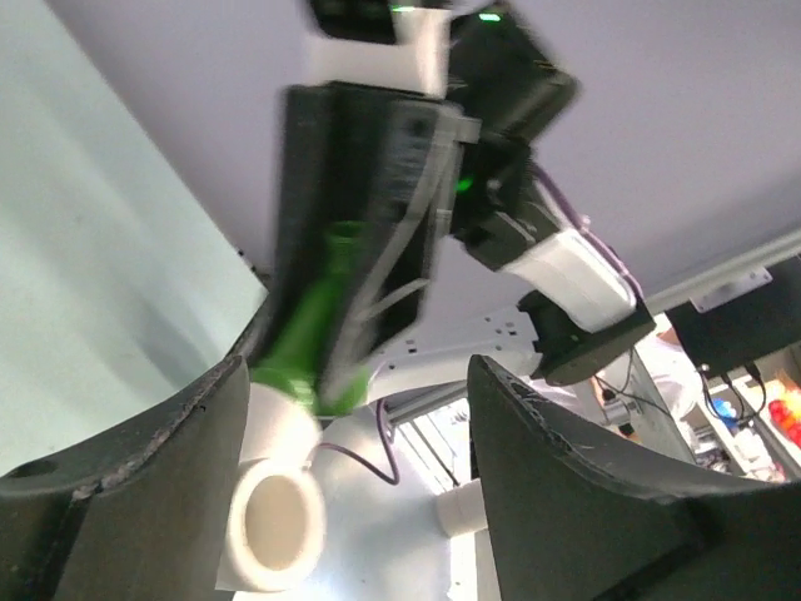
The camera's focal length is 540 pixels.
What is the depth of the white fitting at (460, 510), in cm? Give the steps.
Physical span ≈ 7.5 cm
Edge pixels: (456, 487), (465, 533)
Span in pixels = √((465 − 456)² + (533 − 487)²) = 47 px
Distance = focal length × physical span / span in pixels = 540 × 7.5 / 47 = 86.2 cm
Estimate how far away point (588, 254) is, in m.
0.411
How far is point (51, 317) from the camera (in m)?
0.452
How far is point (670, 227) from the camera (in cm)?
74.0
